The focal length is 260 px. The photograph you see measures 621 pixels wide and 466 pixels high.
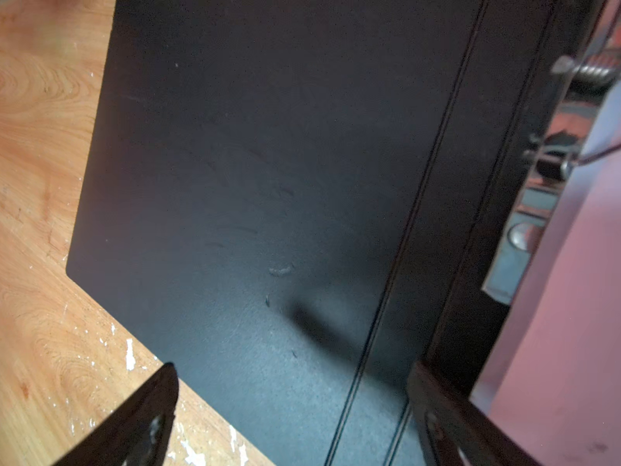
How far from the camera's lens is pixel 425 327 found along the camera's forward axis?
3.91 inches

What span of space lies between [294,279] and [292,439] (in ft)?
0.223

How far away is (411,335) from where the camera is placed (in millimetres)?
101

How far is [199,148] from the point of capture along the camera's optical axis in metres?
0.145

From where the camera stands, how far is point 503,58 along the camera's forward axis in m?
0.089

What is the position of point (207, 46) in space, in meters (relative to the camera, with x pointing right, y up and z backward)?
(-0.059, 0.100, -0.143)

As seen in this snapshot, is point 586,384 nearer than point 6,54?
Yes

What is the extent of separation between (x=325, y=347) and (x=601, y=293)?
8.9 centimetres

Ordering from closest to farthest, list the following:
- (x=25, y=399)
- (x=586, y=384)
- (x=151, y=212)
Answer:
(x=586, y=384), (x=151, y=212), (x=25, y=399)

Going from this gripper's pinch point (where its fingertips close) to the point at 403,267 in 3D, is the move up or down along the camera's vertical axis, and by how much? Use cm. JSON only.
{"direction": "up", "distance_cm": 3.5}

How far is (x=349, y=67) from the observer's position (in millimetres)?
111

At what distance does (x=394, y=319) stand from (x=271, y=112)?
0.338ft

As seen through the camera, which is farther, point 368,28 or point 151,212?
point 151,212

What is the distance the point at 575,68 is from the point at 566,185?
0.032 m

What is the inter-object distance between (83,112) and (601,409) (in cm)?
32.3

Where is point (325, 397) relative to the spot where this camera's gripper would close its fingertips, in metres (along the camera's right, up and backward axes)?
(0.013, -0.018, -0.019)

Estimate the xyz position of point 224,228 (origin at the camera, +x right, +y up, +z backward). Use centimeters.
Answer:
(-4.6, 0.2, -13.8)

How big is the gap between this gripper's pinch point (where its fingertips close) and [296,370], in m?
0.027

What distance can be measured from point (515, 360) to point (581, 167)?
0.057 meters

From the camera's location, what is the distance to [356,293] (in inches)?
4.30

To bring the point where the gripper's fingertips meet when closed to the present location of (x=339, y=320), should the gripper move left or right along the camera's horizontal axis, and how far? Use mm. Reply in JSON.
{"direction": "right", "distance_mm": 19}

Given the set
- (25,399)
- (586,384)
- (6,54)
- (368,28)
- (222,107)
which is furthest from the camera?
(6,54)

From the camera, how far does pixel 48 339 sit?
22.0cm

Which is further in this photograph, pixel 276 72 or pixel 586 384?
pixel 276 72

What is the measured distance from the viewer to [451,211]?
9.6cm

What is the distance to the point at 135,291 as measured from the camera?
0.168 metres

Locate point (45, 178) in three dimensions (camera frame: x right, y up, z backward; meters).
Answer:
(-0.247, 0.047, -0.226)
